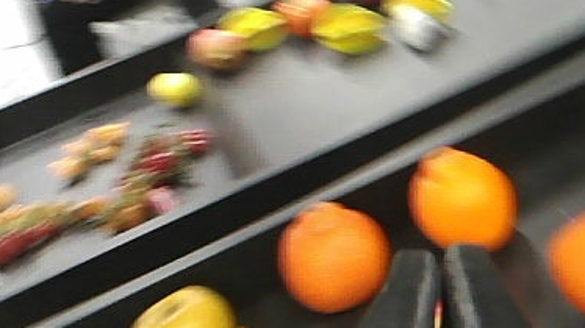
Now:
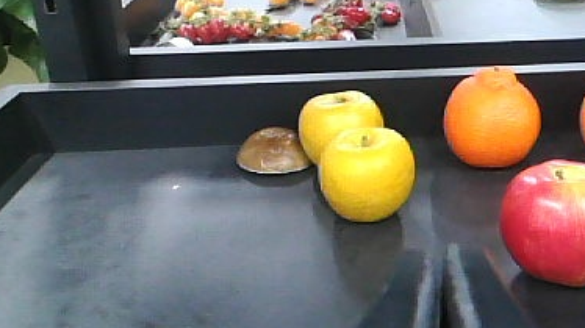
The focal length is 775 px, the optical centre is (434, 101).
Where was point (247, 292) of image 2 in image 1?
out of view
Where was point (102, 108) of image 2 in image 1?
out of view
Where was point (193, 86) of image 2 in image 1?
out of view
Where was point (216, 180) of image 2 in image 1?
out of view
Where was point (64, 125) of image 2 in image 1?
out of view
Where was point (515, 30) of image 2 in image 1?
[328, 112]
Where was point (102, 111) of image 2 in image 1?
out of view
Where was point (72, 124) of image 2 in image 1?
out of view
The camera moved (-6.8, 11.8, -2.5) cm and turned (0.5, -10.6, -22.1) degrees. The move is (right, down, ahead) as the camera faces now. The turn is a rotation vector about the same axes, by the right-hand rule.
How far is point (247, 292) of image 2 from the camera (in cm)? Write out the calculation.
In image 1: out of view, so can't triangulate
Estimated depth ≈ 58.5 cm
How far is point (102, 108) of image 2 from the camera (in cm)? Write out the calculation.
In image 1: out of view, so can't triangulate
Estimated depth ≈ 81.5 cm
